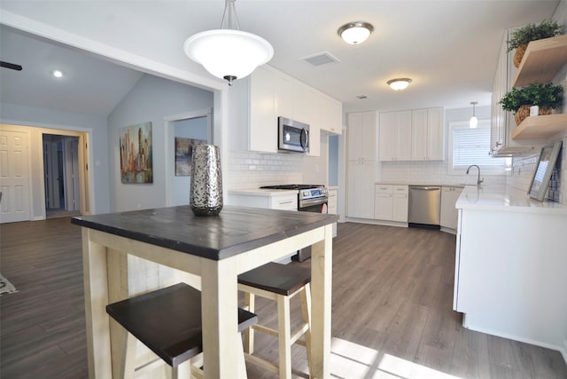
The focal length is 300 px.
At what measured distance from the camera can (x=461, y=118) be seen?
5867 mm

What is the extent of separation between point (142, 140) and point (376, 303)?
5.14m

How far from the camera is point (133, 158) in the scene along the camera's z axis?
19.3 ft

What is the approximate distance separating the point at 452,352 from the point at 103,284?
2.01 metres

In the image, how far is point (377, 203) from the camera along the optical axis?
6.18 meters

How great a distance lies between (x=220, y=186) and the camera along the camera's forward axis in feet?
4.66

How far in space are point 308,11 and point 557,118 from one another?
1.86 m

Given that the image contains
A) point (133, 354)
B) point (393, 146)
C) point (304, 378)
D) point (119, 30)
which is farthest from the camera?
point (393, 146)

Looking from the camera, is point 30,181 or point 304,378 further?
point 30,181

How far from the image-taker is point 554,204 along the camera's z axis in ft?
6.45

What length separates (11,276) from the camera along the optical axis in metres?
3.08

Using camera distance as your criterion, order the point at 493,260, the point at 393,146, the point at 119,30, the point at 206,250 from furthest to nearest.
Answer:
the point at 393,146 > the point at 119,30 > the point at 493,260 > the point at 206,250

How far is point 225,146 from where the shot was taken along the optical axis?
11.7 ft

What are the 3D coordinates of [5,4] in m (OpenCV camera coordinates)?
(-1.76, -1.17, 1.87)

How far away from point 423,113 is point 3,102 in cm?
799

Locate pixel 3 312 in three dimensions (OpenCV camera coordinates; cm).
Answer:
(-218, 96, 230)

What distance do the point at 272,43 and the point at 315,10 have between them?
73cm

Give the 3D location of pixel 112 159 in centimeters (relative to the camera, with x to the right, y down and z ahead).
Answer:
(-380, -67, 655)

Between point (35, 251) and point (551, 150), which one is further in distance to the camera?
point (35, 251)

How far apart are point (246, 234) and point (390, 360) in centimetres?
139

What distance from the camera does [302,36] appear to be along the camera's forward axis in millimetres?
2844

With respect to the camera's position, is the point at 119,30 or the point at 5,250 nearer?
the point at 119,30

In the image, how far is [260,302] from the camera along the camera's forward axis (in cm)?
253
